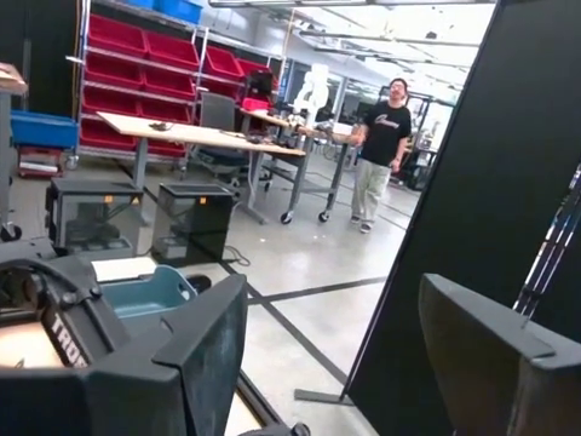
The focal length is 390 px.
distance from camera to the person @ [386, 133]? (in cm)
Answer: Looks like 366.9 cm.
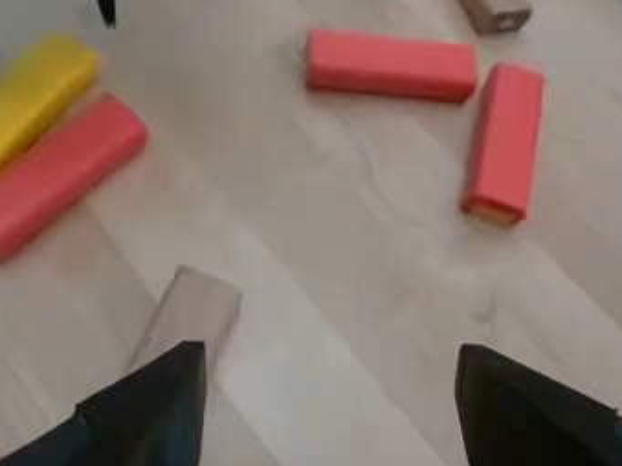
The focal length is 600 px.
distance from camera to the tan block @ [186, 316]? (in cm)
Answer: Looks like 19.8 cm.
